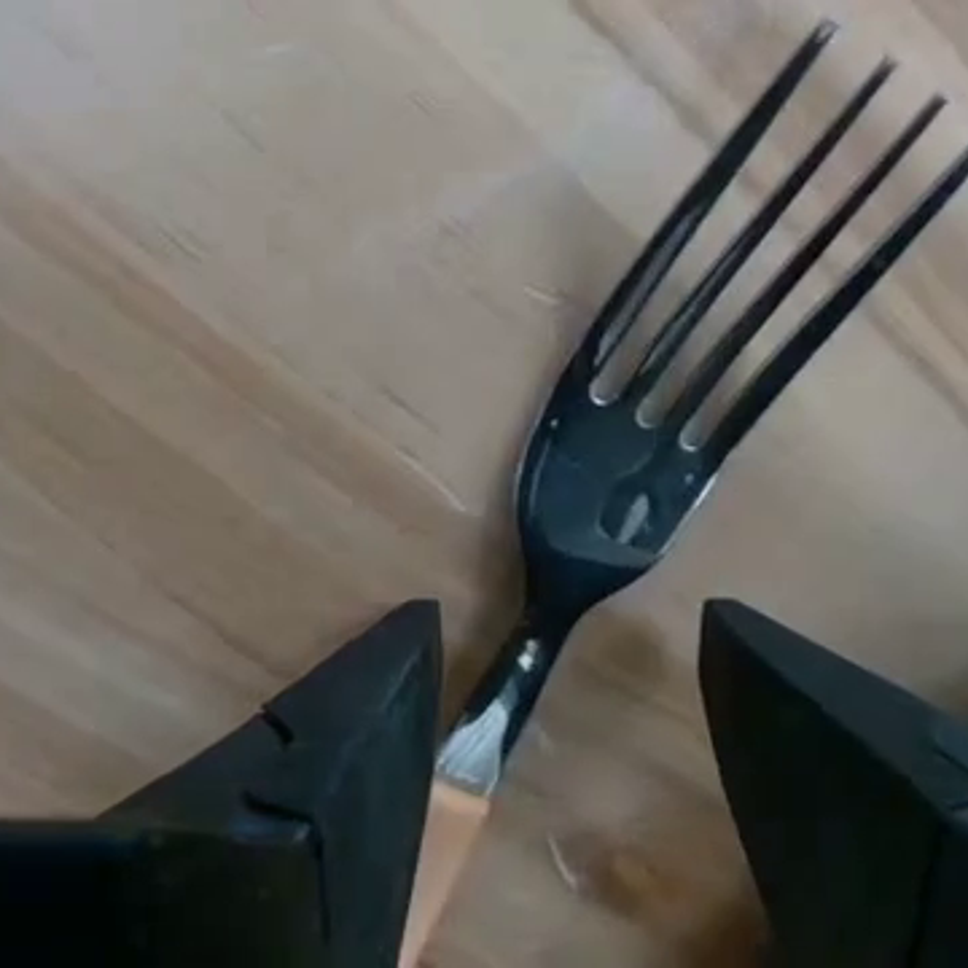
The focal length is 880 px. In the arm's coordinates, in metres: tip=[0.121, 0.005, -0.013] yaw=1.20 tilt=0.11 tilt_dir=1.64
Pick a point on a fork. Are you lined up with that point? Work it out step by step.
Fork: pixel (684, 431)
Where the gripper would land: (576, 637)
Error right in the picture ≈ 0.012 m
Error up in the picture ≈ 0.026 m
Picture right, in the arm's axes = (cos(yaw), sin(yaw)) = (cos(1.20), sin(1.20)) = (0.362, 0.932)
Picture up, in the arm's axes = (-sin(yaw), cos(yaw)) = (-0.932, 0.362)
Move = error right × picture right + error up × picture up = 0.012 × (0.362, 0.932) + 0.026 × (-0.932, 0.362) = (-0.020, 0.021) m
Target = tip + move = (0.121, 0.005) + (-0.020, 0.021) = (0.101, 0.026) m
Distance to move = √((-0.020)² + 0.021²) = 0.029 m
Lined up (within 0.02 m)? 0.029 ≥ 0.02, so no
